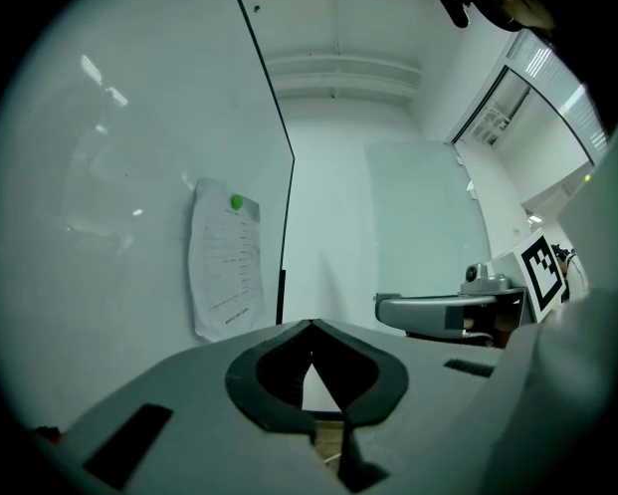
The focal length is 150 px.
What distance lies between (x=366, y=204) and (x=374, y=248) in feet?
1.13

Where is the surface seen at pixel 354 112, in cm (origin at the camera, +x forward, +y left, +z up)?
(138.7, -54.8, 161.4)

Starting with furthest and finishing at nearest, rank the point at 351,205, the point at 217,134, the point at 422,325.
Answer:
the point at 351,205, the point at 217,134, the point at 422,325

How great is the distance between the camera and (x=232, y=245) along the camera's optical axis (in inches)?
11.28

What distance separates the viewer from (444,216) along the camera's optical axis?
91.2 cm

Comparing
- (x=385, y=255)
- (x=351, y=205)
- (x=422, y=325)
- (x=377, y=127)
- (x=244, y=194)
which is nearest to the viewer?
(x=422, y=325)

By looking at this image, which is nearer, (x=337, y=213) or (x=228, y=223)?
(x=228, y=223)

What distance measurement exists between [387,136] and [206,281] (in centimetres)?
181.3

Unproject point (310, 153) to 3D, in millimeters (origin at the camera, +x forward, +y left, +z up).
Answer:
(1290, -20, 889)

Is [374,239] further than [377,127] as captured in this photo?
No

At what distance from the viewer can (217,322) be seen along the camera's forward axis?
0.23 metres

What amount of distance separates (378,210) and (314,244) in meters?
0.55

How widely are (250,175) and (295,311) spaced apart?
0.94m

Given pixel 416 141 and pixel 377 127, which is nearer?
pixel 416 141

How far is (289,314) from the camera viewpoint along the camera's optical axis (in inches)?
40.30

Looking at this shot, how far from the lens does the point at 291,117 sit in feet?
4.92

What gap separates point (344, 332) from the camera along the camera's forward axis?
85mm

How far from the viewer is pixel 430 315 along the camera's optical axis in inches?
3.60

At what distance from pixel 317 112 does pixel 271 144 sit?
1.68 metres

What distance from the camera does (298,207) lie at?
1176 millimetres

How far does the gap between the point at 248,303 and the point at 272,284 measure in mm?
176

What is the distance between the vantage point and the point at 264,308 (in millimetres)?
424

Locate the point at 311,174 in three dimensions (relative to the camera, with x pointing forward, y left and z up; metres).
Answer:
(1.229, -0.027, 0.633)
